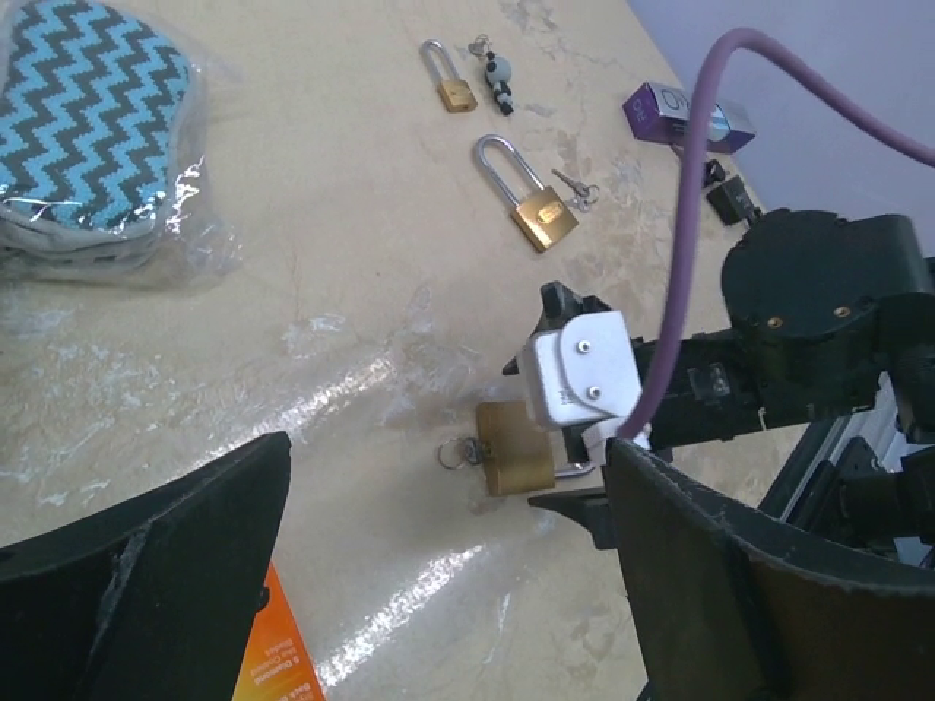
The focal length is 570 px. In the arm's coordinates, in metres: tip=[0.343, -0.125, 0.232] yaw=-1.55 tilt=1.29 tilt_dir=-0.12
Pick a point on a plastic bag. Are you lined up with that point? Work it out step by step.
Plastic bag: at (105, 203)
Where the gripper would land, going straight down: (284, 535)
Gap right in the picture ≈ -0.120 m
Gap up in the picture ≈ 0.147 m
Picture right, in the arm's axes = (cos(yaw), sin(yaw)) = (cos(-1.55), sin(-1.55)) = (0.021, -1.000)
Picture up, in the arm's axes = (-sin(yaw), cos(yaw)) = (1.000, 0.021)
Move = gap right × picture right + gap up × picture up = -0.120 × (0.021, -1.000) + 0.147 × (1.000, 0.021) = (0.144, 0.123) m
Target = tip + move = (0.343, -0.125) + (0.144, 0.123) = (0.487, -0.002) m
Distance to move = √(0.144² + 0.123²) = 0.189 m
Lined up (within 0.02 m)? 0.189 ≥ 0.02, so no
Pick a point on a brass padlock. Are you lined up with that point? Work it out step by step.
Brass padlock: at (544, 218)
Where the gripper would land, going straight down: (284, 535)
Gap right in the picture ≈ 0.183 m
Gap up in the picture ≈ 0.277 m
Picture right, in the arm's axes = (cos(yaw), sin(yaw)) = (cos(-1.55), sin(-1.55)) = (0.021, -1.000)
Picture up, in the arm's axes = (-sin(yaw), cos(yaw)) = (1.000, 0.021)
Move = gap right × picture right + gap up × picture up = 0.183 × (0.021, -1.000) + 0.277 × (1.000, 0.021) = (0.281, -0.177) m
Target = tip + move = (0.343, -0.125) + (0.281, -0.177) = (0.624, -0.302) m
Distance to move = √(0.281² + (-0.177)²) = 0.332 m
Lined up (within 0.02 m)? 0.332 ≥ 0.02, so no
